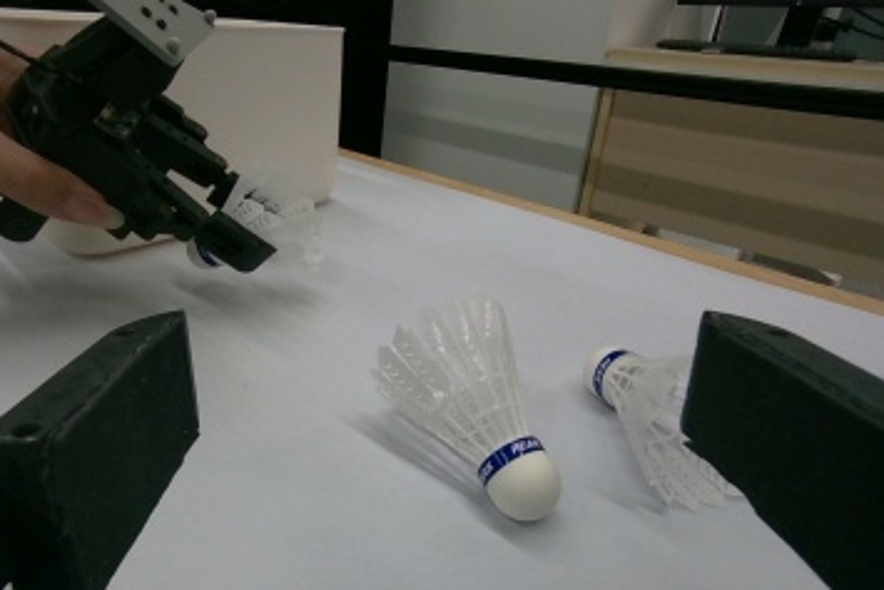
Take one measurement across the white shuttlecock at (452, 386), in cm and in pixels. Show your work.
Real size: about 7.5 cm
Edges: (427, 312), (495, 507)
Apparent size = sqrt((495 - 427)^2 + (507 - 312)^2) = 207 px
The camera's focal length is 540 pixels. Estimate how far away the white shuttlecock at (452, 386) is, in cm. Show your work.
Depth = focal length * real size / apparent size = 540 * 7.5 / 207 = 19.6 cm
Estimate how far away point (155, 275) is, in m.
0.35
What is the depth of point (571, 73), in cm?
112.5
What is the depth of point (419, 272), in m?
0.38
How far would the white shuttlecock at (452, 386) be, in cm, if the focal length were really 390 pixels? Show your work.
Depth = focal length * real size / apparent size = 390 * 7.5 / 207 = 14.1 cm
